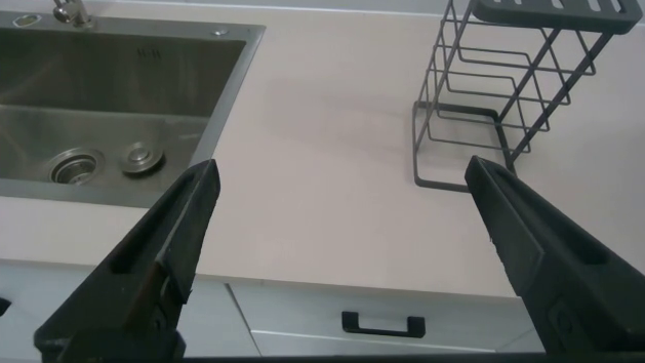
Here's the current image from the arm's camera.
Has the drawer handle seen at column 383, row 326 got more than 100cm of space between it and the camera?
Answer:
No
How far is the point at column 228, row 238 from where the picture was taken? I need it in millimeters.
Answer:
That's 350mm.
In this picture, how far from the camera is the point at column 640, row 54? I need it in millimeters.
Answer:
About 642mm.
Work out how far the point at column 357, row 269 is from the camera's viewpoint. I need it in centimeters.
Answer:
Its depth is about 33.2cm.
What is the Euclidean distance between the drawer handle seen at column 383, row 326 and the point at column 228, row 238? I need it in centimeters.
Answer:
Looks like 24.6cm.
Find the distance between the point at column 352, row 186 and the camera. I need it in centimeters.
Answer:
I'd estimate 40.0cm.
